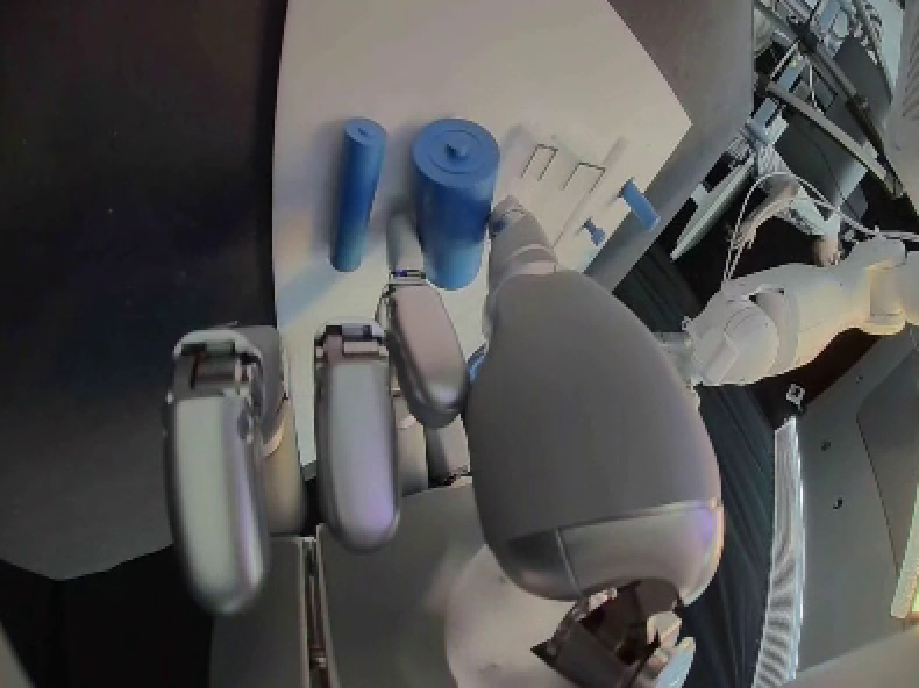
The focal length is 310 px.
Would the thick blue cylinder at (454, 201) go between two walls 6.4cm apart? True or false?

True.

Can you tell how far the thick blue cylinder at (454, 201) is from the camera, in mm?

105

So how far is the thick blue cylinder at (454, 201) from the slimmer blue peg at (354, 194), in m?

0.034

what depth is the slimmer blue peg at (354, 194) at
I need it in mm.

98

